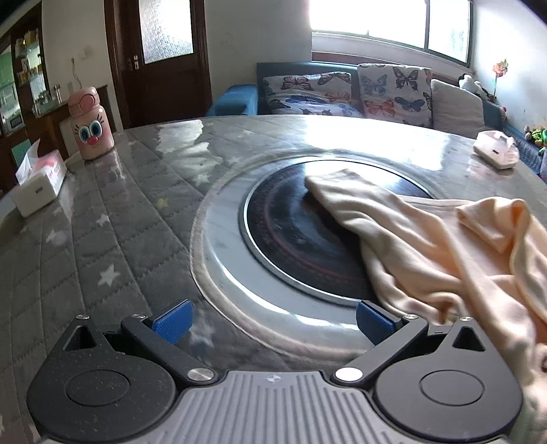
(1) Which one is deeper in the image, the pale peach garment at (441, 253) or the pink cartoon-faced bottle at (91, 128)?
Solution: The pink cartoon-faced bottle.
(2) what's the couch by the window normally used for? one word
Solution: Sitting
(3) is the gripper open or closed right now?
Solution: It's open, with a wide gap between the two fingers.
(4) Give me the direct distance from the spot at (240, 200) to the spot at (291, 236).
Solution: 75 mm.
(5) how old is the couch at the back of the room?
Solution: Can't tell the couch's age from a photo.
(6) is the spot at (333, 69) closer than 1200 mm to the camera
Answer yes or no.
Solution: No.
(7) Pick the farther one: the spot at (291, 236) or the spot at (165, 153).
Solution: The spot at (165, 153).
